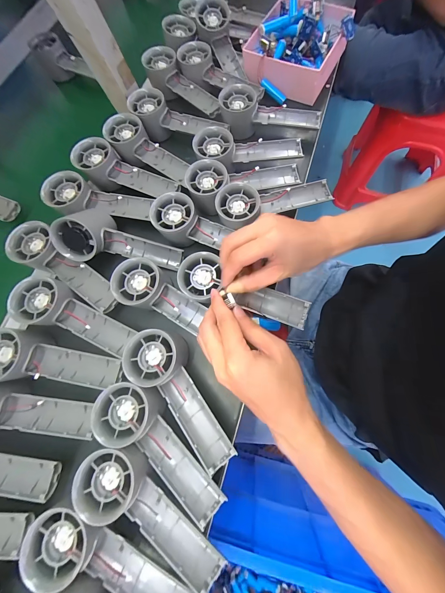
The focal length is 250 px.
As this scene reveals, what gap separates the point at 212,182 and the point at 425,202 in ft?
0.922

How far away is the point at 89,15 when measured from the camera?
0.923ft

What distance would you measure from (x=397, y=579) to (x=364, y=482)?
6.7cm

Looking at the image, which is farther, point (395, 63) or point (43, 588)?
point (395, 63)

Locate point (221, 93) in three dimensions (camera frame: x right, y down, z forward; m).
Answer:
(0.003, -0.308, 0.329)

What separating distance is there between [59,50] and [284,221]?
571 mm

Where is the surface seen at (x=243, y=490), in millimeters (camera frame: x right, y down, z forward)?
(51, 361, 529)

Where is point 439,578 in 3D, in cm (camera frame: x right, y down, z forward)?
(18.3, 22.7, 21.7)

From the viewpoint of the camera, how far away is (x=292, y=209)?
0.310 meters

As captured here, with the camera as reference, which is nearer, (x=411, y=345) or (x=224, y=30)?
(x=411, y=345)

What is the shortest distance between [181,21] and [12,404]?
24.33 inches

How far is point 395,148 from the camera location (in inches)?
28.57

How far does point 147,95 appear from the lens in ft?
1.175

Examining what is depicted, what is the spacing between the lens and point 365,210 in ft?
0.886

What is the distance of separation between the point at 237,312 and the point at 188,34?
19.54 inches

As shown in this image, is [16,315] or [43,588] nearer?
[43,588]

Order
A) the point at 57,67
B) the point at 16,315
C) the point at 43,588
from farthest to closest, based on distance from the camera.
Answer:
the point at 57,67
the point at 16,315
the point at 43,588

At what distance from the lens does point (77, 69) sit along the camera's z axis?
438mm

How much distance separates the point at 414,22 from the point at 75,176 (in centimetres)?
93.1

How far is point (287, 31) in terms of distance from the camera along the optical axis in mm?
345

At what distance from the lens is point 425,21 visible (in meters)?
0.504

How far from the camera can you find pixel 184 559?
0.274 m

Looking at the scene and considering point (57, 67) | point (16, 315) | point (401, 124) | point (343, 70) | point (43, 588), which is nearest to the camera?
point (43, 588)
